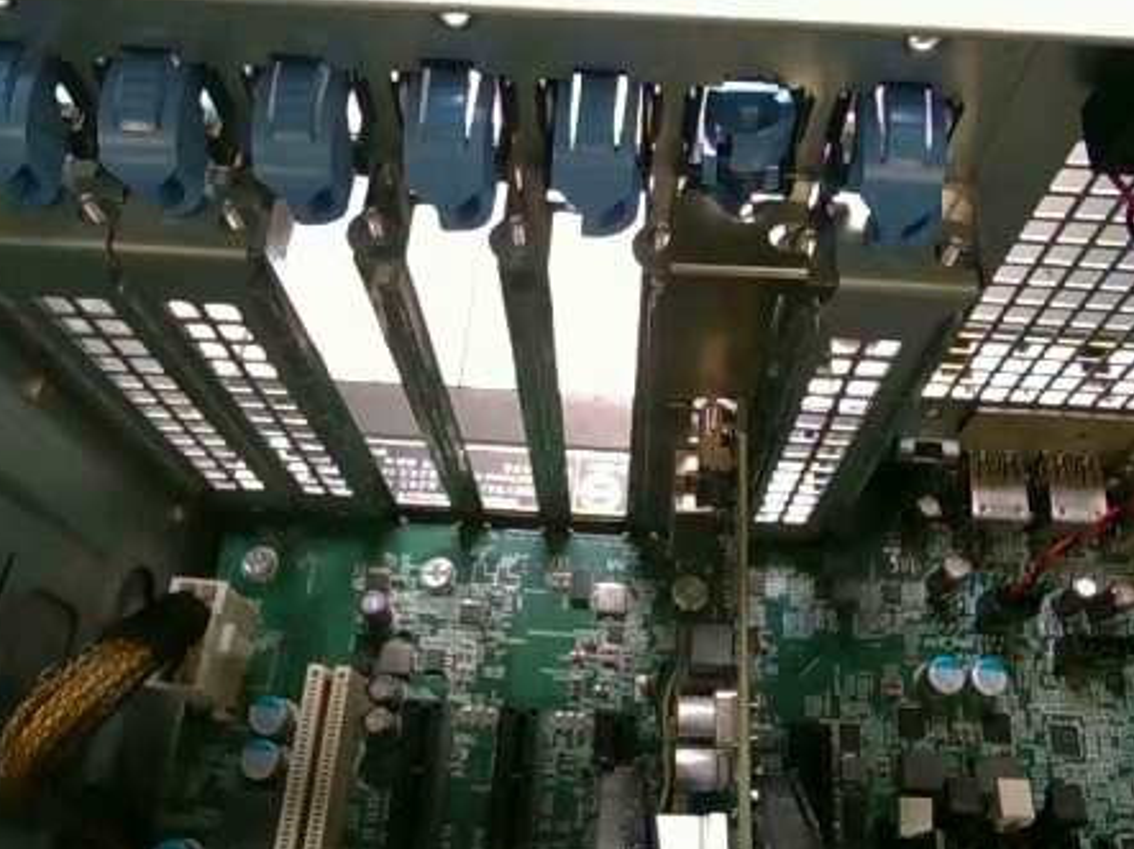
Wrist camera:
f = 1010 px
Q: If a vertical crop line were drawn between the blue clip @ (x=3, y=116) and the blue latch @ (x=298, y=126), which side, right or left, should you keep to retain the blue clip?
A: left
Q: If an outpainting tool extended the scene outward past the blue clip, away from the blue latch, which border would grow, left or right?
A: left
